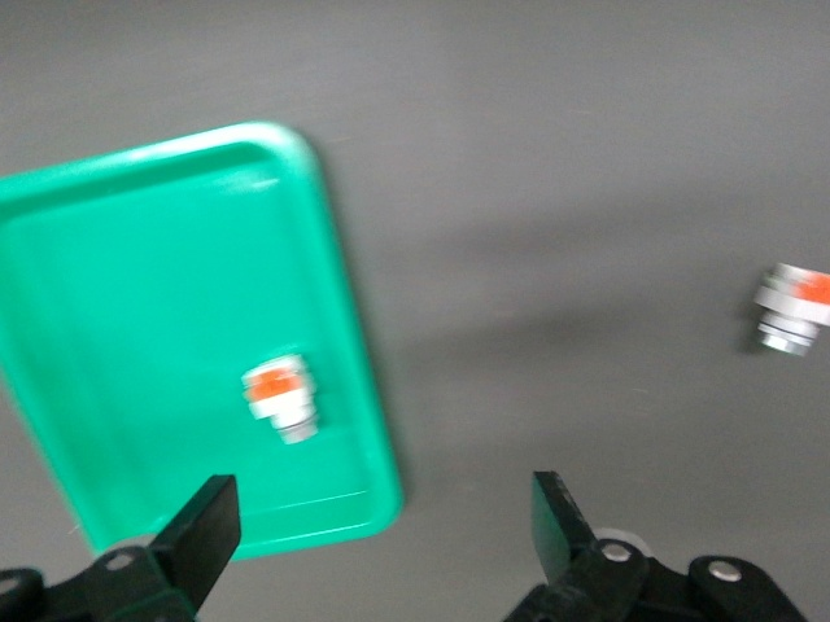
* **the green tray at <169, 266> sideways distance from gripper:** 17.9 centimetres left.
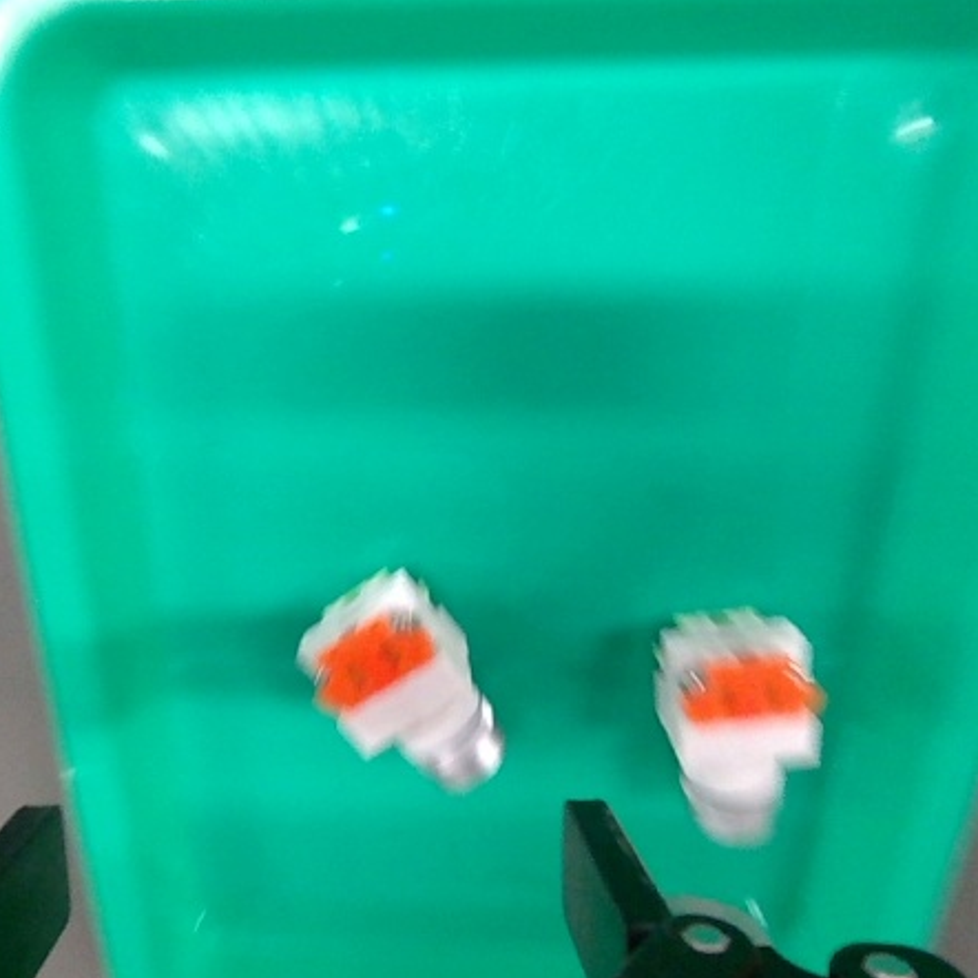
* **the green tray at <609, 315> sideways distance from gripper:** 7.3 centimetres right.
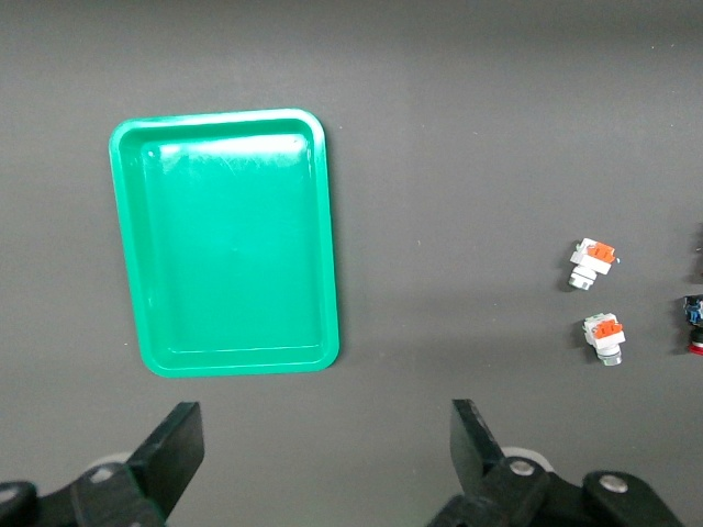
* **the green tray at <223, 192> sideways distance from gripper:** 16.0 centimetres left.
